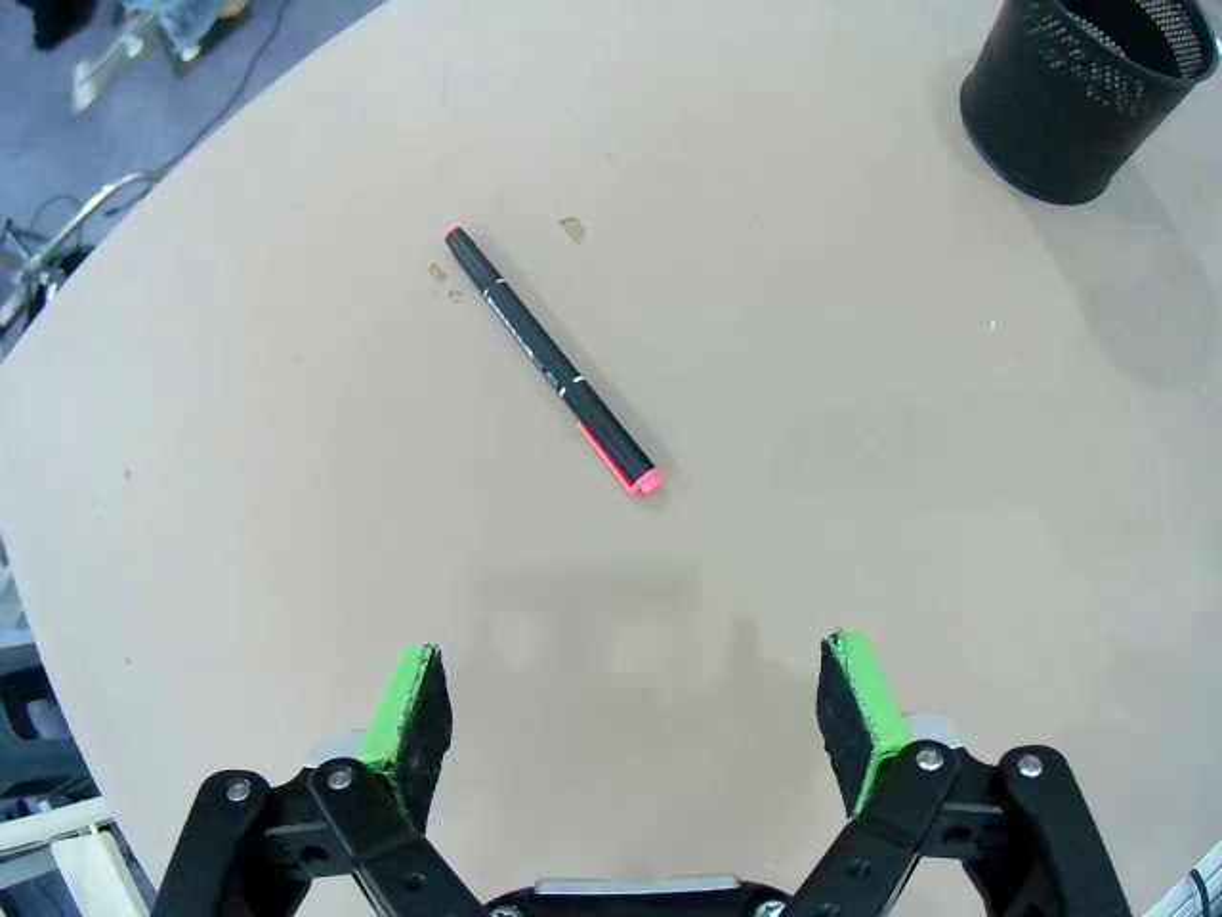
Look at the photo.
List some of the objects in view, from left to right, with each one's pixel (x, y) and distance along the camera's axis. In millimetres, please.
black and red marker: [629, 463]; 242 mm
black mesh pen holder: [1060, 94]; 182 mm

